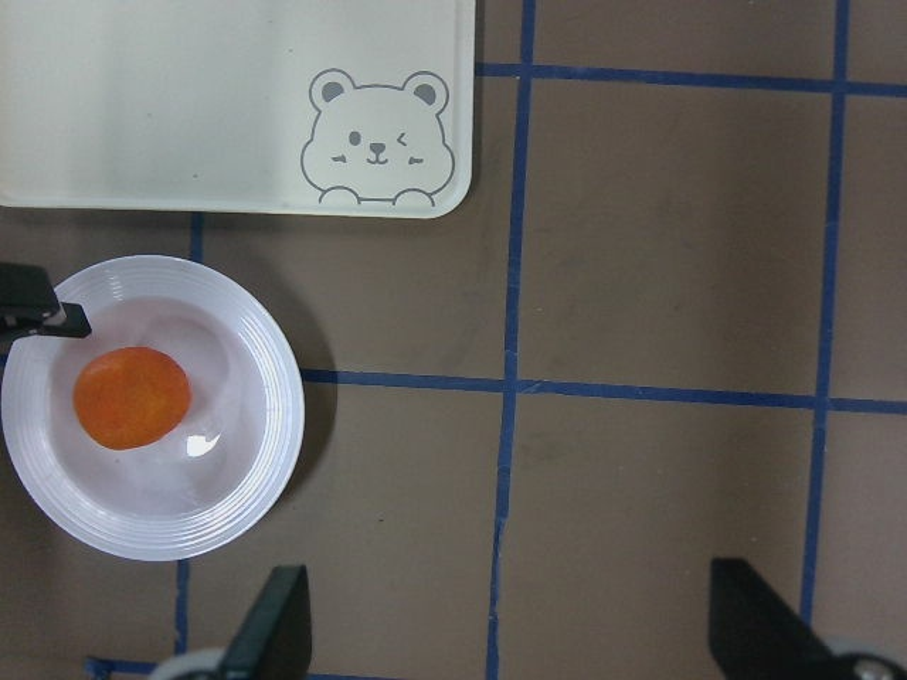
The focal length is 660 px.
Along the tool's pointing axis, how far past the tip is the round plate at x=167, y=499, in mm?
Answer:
Still 334 millimeters.
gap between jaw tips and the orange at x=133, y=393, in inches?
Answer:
Approximately 14.4 inches.
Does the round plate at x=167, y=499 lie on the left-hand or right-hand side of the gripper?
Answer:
I'd say left.
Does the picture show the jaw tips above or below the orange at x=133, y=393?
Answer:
The jaw tips appear below the orange at x=133, y=393 in the picture.
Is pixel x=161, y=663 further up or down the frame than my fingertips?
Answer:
Pixel x=161, y=663 is further down in the frame.
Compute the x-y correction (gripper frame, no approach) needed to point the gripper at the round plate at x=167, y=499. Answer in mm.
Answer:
Move the gripper 234 millimeters to the left and 95 millimeters down.
